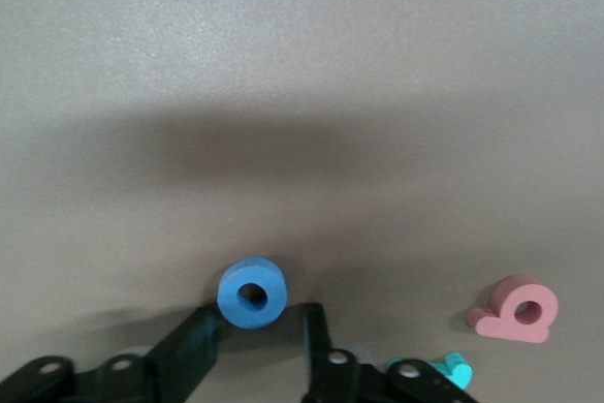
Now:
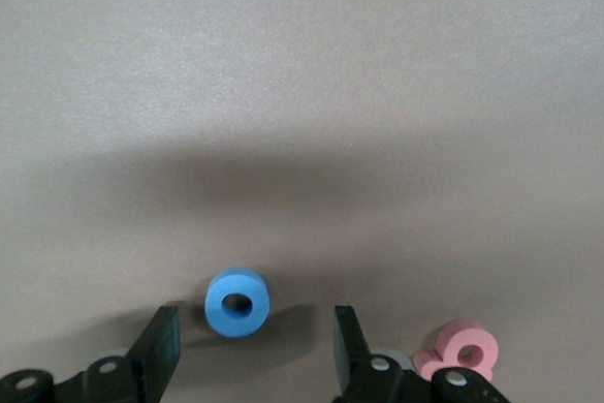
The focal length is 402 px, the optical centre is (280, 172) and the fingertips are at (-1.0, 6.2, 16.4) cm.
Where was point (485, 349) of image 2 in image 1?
[544, 305]
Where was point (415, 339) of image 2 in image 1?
[464, 296]
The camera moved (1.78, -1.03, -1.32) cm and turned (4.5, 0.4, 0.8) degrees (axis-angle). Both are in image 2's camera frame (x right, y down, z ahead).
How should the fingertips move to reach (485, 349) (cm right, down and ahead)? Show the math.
Same point in image 1: (544, 305)
Lens distortion: small
With the camera's turn undone = (544, 305) rotated by (-4.5, -0.4, -0.8) degrees = (550, 336)
Shift in x = 550 - 485 = 65 px
Pixels from centre = 550 - 280 = 270 px
Depth = (focal length * move right - pixels from centre * move ahead) / shift = (402 * 1.78 - 270 * (-1.32)) / 65 = (715.56 - (-356.4)) / 65 = 1071.96 / 65 = 16.5 cm
Right of the camera ~ 8.5 cm
Down from the camera ~ 7.4 cm
From the fingertips = (right, down, depth) - fingertips = (8.5, 7.4, 16.5) - (-1.0, 6.2, 16.4) = (9.5, 1.2, 0.1) cm
Is that point where the fingertips would close? no
